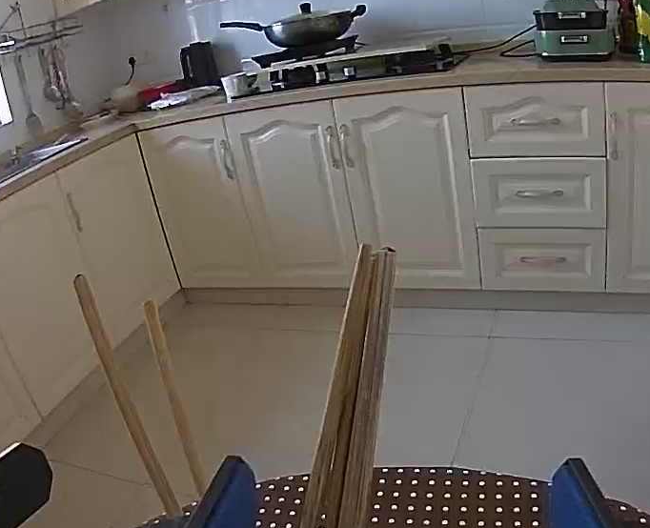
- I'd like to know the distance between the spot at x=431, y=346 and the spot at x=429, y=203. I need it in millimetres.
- Around 433 millimetres.
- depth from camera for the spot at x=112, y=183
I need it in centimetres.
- Around 195.1 centimetres.
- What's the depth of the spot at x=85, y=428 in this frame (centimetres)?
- Around 170.3 centimetres.
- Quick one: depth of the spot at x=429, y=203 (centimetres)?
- Around 176.0 centimetres.
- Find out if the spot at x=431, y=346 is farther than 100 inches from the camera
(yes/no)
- No.
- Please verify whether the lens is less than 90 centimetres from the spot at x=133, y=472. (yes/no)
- No.
